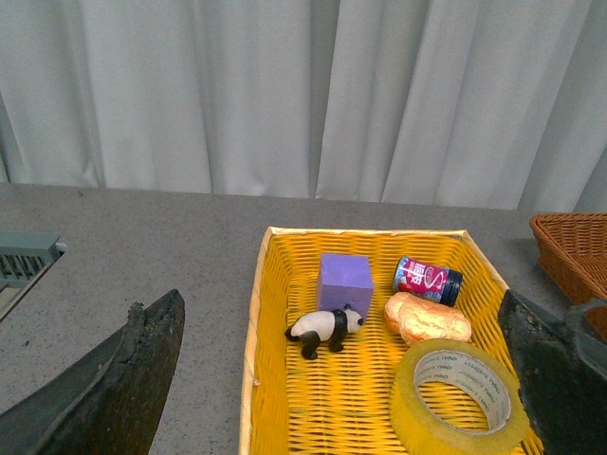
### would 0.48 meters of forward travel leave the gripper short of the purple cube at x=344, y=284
no

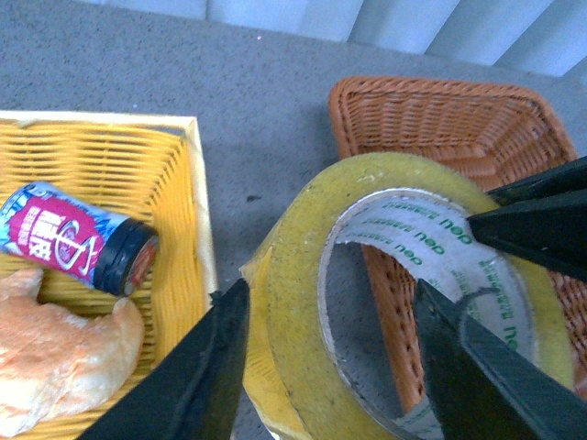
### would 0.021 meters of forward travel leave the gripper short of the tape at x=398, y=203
yes

